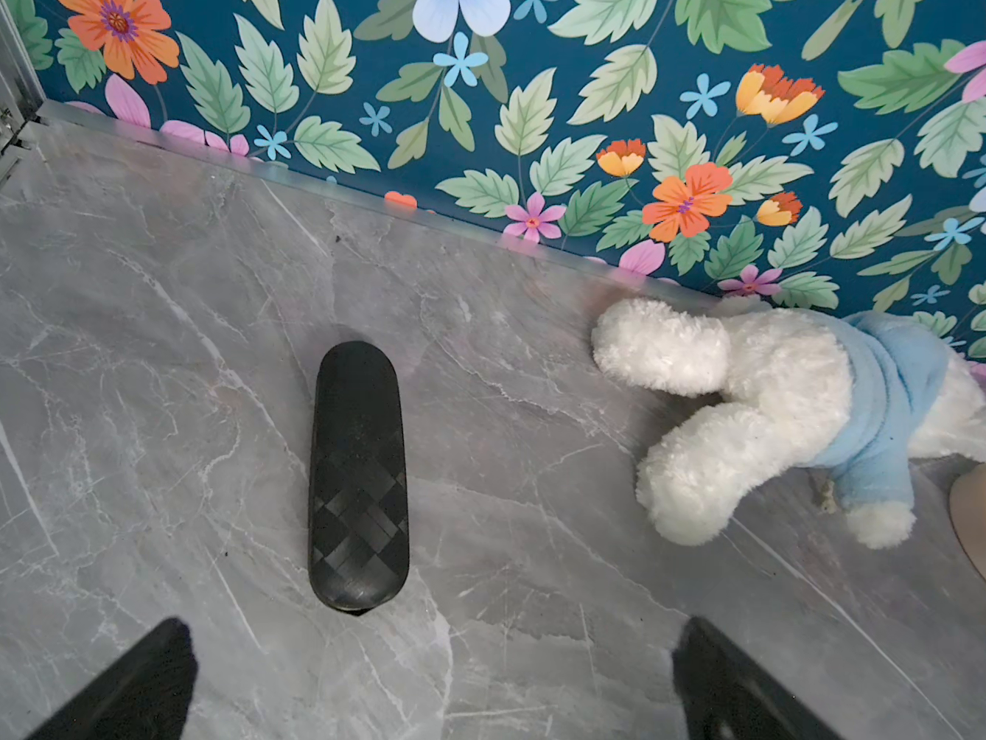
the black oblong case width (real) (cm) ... 5.9
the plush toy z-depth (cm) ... 35.1
